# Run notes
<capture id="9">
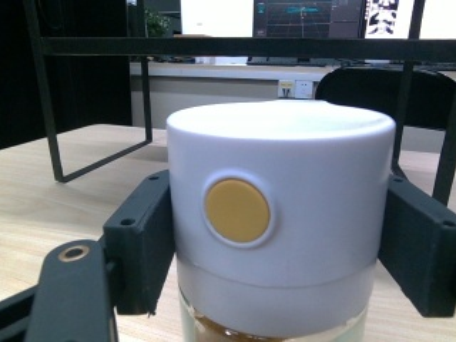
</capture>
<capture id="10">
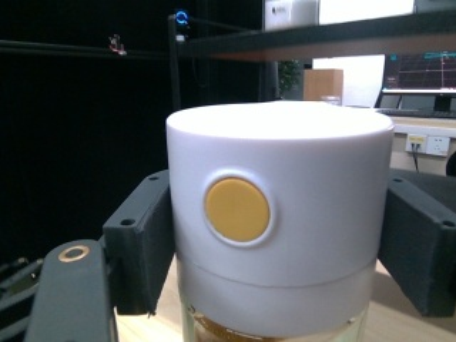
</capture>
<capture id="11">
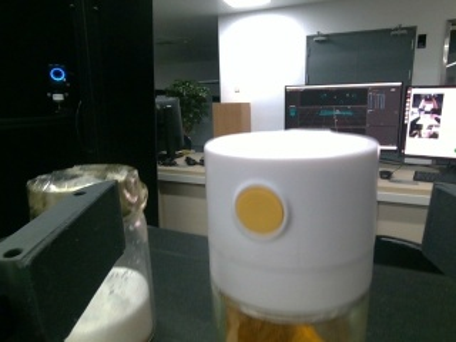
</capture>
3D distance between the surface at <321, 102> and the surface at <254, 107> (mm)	1839
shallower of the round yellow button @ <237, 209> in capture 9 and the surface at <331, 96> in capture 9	round yellow button @ <237, 209> in capture 9
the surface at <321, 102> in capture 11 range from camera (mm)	1651
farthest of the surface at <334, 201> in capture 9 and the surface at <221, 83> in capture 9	surface at <221, 83> in capture 9
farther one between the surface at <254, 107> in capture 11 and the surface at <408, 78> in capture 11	surface at <254, 107> in capture 11
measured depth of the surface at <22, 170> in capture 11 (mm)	1293
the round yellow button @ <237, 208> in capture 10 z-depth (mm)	67
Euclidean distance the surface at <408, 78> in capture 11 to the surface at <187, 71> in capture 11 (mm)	2564
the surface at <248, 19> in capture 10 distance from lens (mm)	1553
